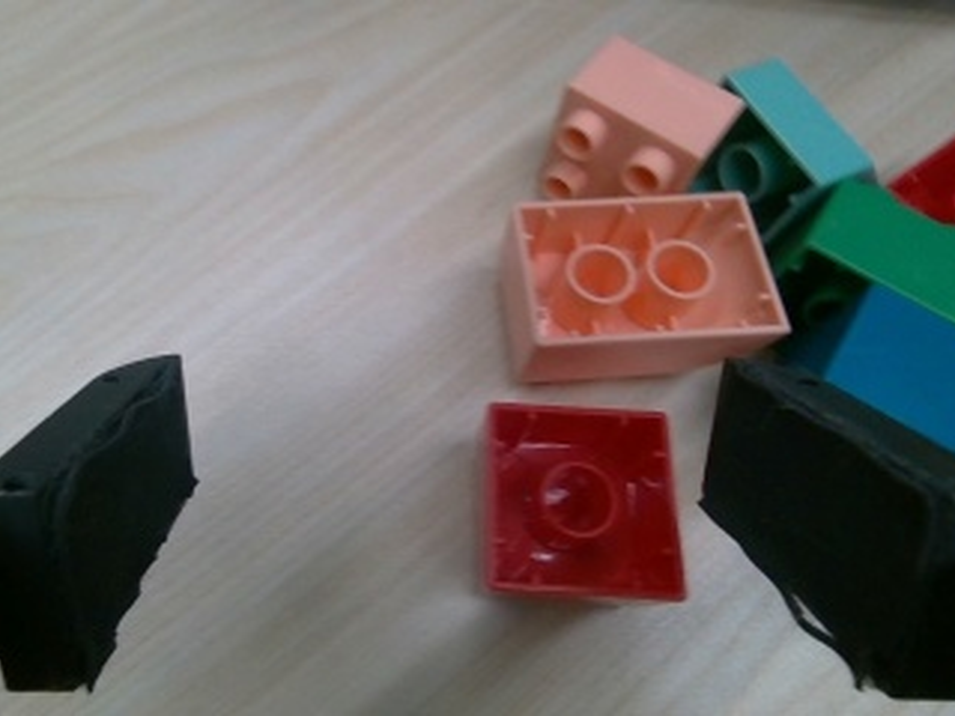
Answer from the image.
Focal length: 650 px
Looking at this photo, what's the depth of the small red brick at (586, 496)? (Unit: mm) Roughly is fine. Digits only. 118
For a two-finger grasp, how wide is the small red brick at (586, 496)? (Unit: mm) Roughly is fine. Digits only. 33
If I'm looking through this camera, how far away is the pink brick at (646, 284)? (Unit: mm) Roughly is fine. Digits only. 128
Compute the norm of the vector from the small red brick at (586, 496) to the pink brick at (646, 284). (Unit: mm) Roughly is fine. Digits only. 44
